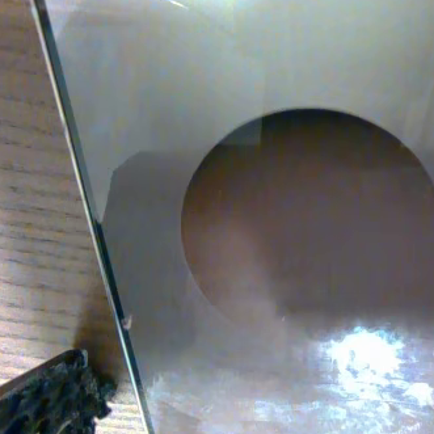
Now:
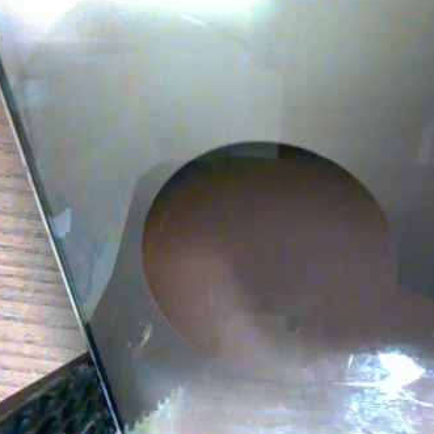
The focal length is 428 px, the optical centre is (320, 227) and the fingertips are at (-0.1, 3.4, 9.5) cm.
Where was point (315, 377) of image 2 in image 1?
[346, 352]
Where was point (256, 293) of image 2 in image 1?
[289, 266]
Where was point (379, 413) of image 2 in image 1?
[408, 390]
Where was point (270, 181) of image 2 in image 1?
[320, 150]
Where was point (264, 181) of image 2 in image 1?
[313, 150]
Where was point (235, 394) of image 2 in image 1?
[263, 368]
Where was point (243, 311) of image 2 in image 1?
[273, 283]
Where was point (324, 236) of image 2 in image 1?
[374, 211]
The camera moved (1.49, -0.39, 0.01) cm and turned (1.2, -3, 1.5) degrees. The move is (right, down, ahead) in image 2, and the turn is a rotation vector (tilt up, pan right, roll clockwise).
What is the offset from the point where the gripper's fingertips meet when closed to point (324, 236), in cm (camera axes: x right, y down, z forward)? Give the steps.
Same point in image 1: (374, 211)
Lens distortion: small
With the camera's turn undone = (374, 211) rotated by (-1.2, 3, -1.5) degrees = (397, 218)
Shift in x = 397 - 324 = 73 px
Pixels from centre = 397 - 320 = 77 px
Depth = (focal length × move right - pixels from centre × move ahead) / shift = (428 × 1.49 - 77 × 0.01) / 73 = (637.72 - 0.77) / 73 = 636.95 / 73 = 8.7 cm
Right of the camera = (x - centre x) × depth / focal length = (324 - 320) × 8.7 / 428 = 0.1 cm
Down from the camera = (y - centre y) × depth / focal length = (236 - 227) × 8.7 / 428 = 0.2 cm
From the fingertips = (right, down, depth) - fingertips = (0.1, 0.2, 8.7) - (-0.1, 3.4, 9.5) = (0.2, -3.2, -0.8) cm
Between the fingers? no
